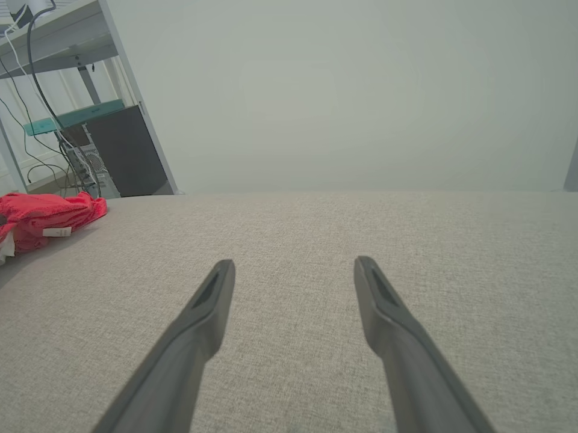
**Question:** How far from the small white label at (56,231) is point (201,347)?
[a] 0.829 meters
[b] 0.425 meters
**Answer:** [b]

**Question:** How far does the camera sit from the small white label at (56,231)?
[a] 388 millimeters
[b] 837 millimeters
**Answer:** [a]

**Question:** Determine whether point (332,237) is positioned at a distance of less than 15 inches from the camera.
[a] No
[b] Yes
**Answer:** [b]

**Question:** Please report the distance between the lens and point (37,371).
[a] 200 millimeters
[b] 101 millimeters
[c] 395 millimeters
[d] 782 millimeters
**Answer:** [a]

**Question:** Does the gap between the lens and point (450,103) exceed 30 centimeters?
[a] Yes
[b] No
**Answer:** [a]

